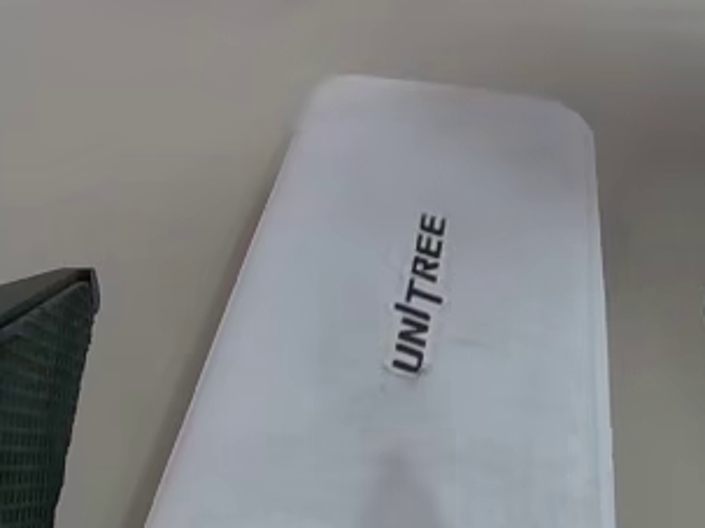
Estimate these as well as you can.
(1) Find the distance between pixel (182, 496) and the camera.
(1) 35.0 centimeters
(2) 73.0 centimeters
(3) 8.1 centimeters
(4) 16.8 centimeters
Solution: (4)
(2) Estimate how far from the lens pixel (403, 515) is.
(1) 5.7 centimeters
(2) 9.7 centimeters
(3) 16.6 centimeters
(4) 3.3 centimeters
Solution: (3)
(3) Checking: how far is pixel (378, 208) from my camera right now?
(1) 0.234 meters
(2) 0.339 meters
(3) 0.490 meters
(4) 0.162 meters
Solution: (1)
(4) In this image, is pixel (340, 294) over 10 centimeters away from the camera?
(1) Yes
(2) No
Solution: (1)
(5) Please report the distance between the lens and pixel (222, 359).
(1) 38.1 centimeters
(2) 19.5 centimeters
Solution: (2)
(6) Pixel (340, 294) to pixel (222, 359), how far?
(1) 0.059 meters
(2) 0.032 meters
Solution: (2)
